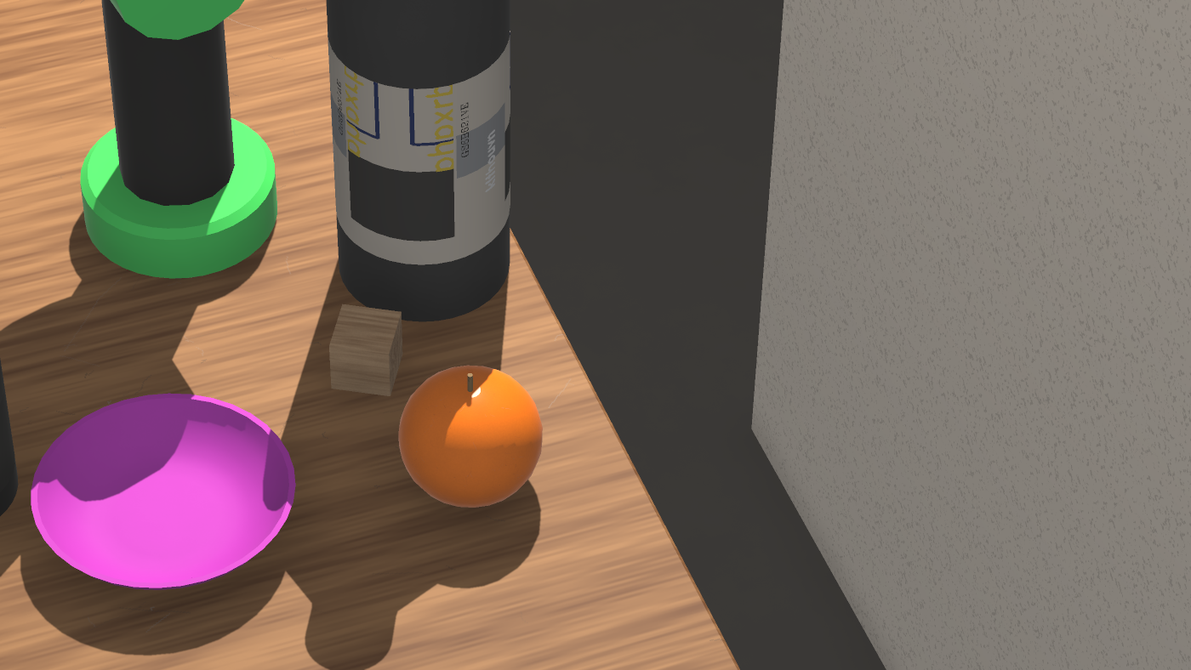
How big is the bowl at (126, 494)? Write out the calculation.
True size ≈ 12.3 cm
Edge pixels: (32, 503), (294, 479)
Size in pixels = √((294 - 32)² + (503 - 479)²) = 263 px
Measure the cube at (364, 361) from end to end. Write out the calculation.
True size ≈ 4.2 cm
Edge pixels: (360, 392), (371, 308)
Size in pixels = √((371 - 360)² + (392 - 308)²) = 85 px
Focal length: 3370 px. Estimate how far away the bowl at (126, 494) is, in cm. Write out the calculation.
Depth = focal length · true size / size in pixels = 3370 · 12.3 / 263 = 157.6 cm
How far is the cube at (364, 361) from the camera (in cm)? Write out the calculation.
Depth = focal length · true size / size in pixels = 3370 · 4.2 / 85 = 166.5 cm
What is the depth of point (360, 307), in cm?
166.8
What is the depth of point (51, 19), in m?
1.867
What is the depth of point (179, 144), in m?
1.682
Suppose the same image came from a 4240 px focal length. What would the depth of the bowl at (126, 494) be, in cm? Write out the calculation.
Depth = focal length · true size / size in pixels = 4240 · 12.3 / 263 = 198.3 cm
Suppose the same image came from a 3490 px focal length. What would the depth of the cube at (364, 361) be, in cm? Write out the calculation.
Depth = focal length · true size / size in pixels = 3490 · 4.2 / 85 = 172.4 cm
